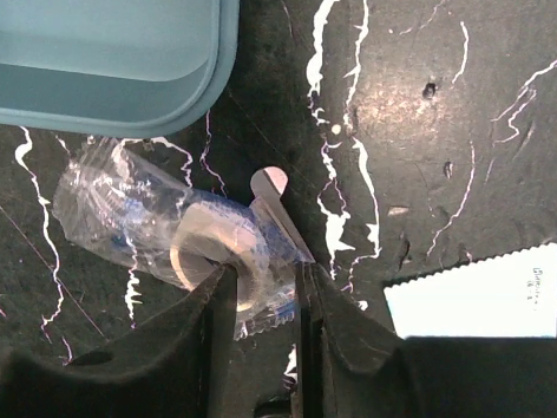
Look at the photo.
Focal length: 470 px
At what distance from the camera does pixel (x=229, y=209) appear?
Its depth is about 0.14 meters.

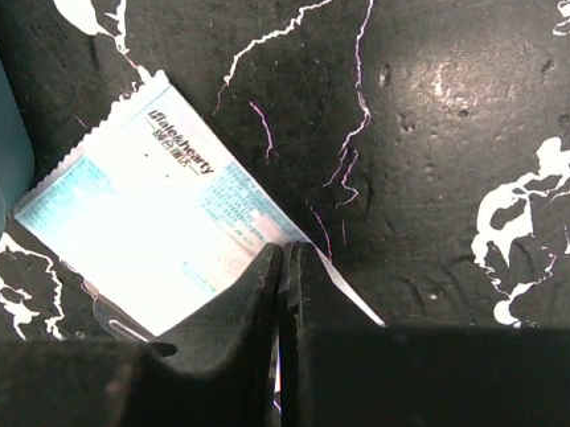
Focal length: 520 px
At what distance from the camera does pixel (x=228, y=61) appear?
Its depth is about 0.13 meters.

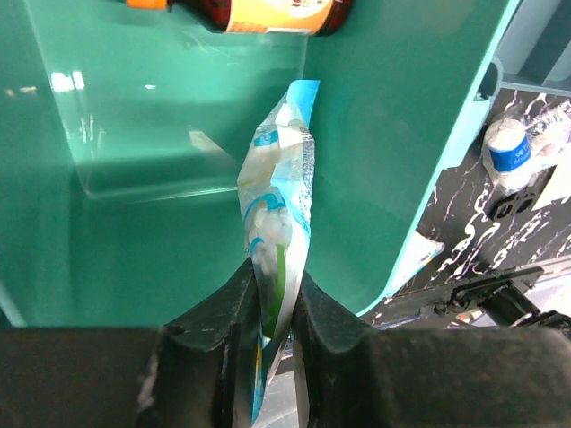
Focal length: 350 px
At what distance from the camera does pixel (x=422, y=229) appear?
Its depth is about 0.39 meters.

